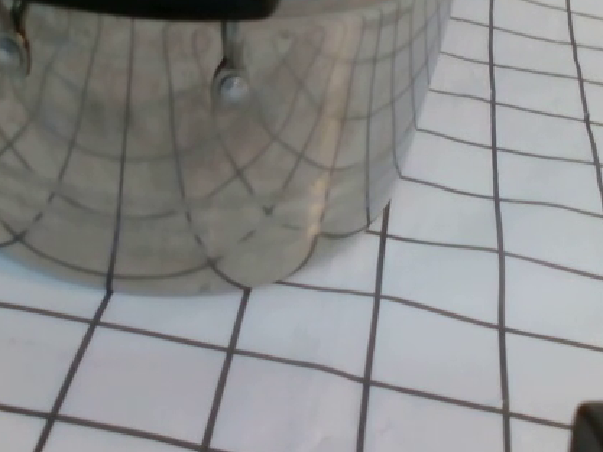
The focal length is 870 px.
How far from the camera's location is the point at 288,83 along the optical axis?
258mm

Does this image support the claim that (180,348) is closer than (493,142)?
Yes

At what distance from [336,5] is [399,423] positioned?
5.38 inches

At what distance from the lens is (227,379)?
0.291 m

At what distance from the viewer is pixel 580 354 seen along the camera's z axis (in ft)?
1.064

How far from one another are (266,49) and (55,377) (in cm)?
12.6

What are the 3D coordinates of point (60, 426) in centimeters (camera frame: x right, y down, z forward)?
(-7.4, 6.2, 26.9)

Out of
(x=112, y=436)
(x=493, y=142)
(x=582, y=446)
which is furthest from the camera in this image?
(x=493, y=142)

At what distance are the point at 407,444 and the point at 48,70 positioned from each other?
0.160 metres

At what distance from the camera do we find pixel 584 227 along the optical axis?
1.235 feet

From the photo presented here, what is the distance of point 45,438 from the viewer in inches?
10.46

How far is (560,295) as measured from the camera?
34.5 cm

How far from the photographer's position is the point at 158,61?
0.782 feet

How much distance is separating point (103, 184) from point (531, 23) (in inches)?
12.12

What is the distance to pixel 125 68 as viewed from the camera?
0.788ft

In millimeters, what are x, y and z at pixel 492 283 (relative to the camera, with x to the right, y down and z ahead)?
(74, 23, 344)

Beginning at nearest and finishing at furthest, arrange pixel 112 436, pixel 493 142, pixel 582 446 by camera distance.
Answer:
pixel 582 446 < pixel 112 436 < pixel 493 142

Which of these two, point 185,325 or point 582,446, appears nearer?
point 582,446

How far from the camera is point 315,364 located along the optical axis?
0.301 meters

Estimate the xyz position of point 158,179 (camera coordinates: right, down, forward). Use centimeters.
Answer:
(-4.5, -1.5, 27.4)

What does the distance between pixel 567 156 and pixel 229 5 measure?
271 mm

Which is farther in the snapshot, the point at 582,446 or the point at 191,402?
the point at 191,402

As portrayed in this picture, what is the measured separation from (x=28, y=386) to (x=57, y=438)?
0.022 m
